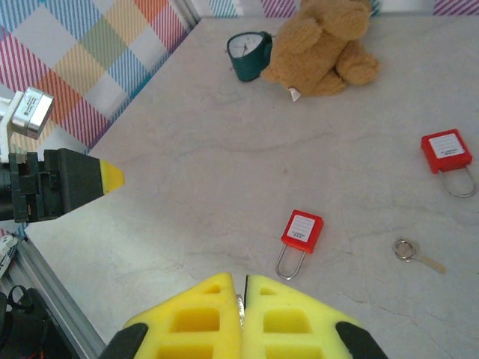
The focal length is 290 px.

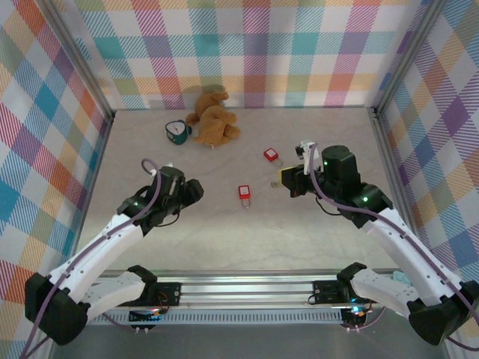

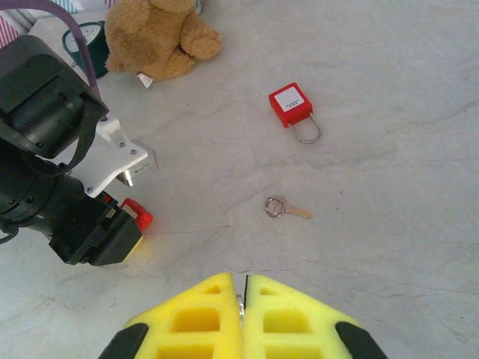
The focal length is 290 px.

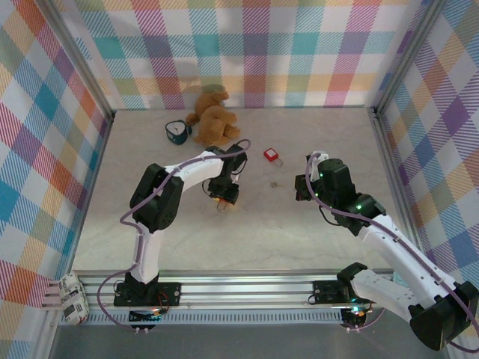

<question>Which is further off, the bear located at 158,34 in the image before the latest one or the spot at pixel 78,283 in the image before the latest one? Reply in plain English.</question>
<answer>Looks like the bear located at 158,34 in the image before the latest one.</answer>
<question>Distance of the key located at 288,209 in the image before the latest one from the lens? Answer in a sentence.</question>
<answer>Its depth is about 31.8 centimeters.</answer>
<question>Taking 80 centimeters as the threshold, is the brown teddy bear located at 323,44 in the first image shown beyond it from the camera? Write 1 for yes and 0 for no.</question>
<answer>0</answer>
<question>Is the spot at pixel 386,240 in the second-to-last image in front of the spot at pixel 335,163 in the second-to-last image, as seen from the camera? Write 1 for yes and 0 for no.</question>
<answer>1</answer>
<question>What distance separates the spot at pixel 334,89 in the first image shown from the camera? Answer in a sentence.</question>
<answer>That's 47.2 centimeters.</answer>
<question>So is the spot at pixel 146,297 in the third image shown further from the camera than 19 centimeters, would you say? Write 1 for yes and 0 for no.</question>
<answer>1</answer>
